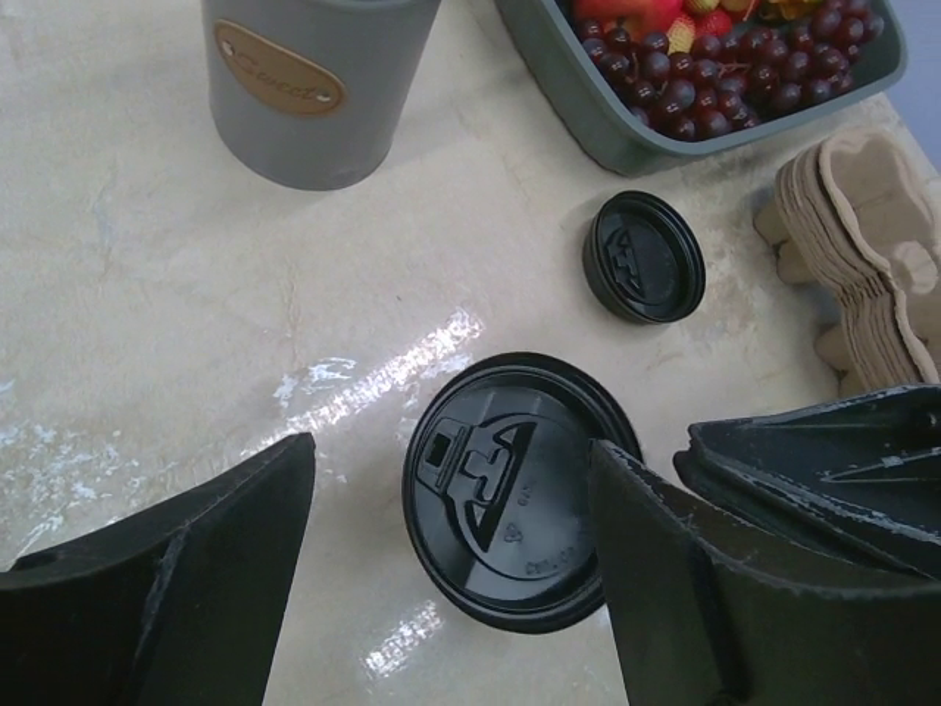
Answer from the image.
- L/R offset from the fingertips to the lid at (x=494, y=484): 0.5 in to the right
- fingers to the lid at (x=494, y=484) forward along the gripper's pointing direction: 0.9 in
